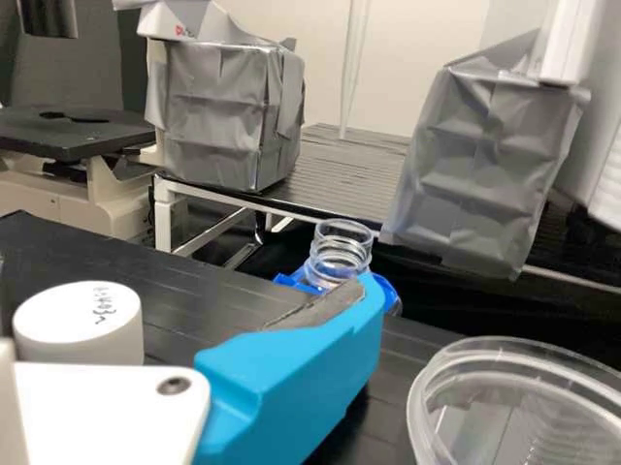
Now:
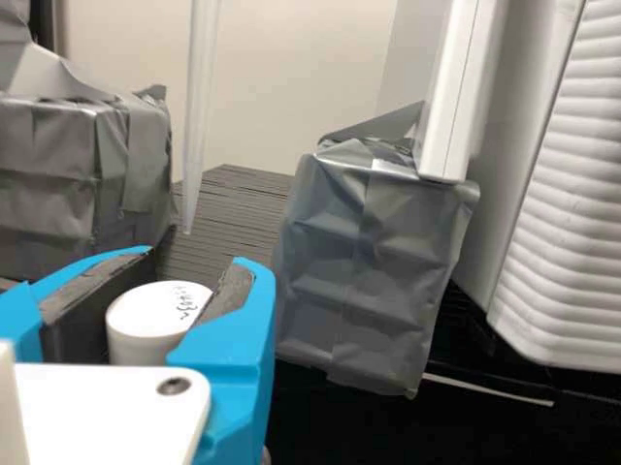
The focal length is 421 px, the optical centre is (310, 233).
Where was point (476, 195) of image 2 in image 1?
[587, 98]
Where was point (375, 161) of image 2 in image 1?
[500, 72]
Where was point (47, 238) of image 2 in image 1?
[225, 152]
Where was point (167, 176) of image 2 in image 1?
[301, 113]
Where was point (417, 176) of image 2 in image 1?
[537, 82]
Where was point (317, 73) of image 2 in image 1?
[409, 33]
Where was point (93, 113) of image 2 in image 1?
[267, 51]
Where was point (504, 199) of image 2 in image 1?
[609, 108]
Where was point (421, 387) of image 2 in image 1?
[522, 276]
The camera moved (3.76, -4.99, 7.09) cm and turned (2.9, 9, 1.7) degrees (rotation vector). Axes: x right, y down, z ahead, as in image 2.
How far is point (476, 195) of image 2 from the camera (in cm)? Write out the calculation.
Match in image 1: (587, 98)
Lens distortion: small
Corrected for the turn = (587, 98) rotated by (-2.9, -9, -1.7) degrees = (494, 125)
Disparity in y = 125 - 195 = -70 px
Pixels from centre = 125 - 233 = -108 px
Depth = (focal length × move down - pixels from centre × move ahead) / disparity = (421 × (-4.99) - (-108) × 7.09) / (-70) = (-2100.79 - (-765.72)) / (-70) = -1335.07 / (-70) = 19.1 cm
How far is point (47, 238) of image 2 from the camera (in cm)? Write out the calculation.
Match in image 1: (225, 152)
Lens distortion: small
Corrected for the turn = (225, 152) rotated by (-2.9, -9, -1.7) degrees = (152, 174)
Disparity in x = 152 - 47 = 105 px
Pixels from centre = 152 - 310 = -158 px
Depth = (focal length × move right - pixels from centre × move ahead) / disparity = (421 × 3.76 - (-158) × 7.09) / 105 = (1582.96 - (-1120.22)) / 105 = 2703.18 / 105 = 25.7 cm
